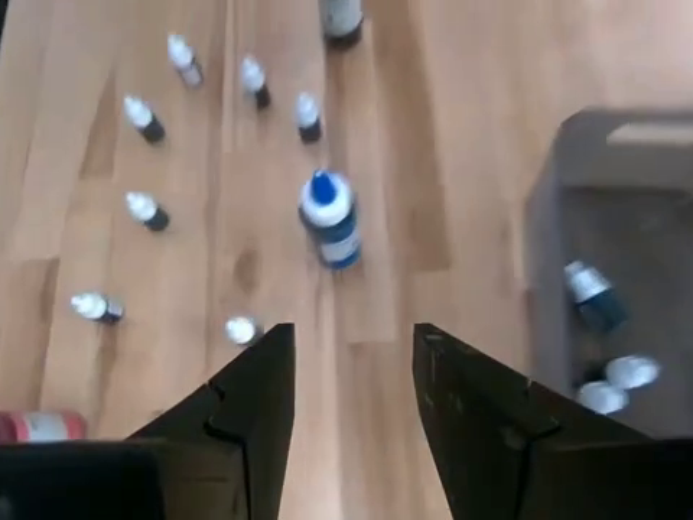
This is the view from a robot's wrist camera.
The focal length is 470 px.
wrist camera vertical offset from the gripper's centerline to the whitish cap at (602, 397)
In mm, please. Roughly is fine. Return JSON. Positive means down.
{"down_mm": 110}

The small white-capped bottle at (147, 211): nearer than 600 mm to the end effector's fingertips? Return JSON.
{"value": true}

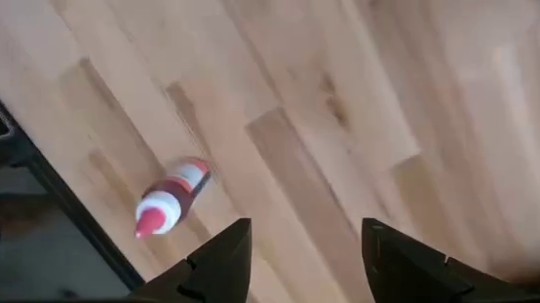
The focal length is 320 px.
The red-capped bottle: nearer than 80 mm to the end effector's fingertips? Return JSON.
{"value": false}

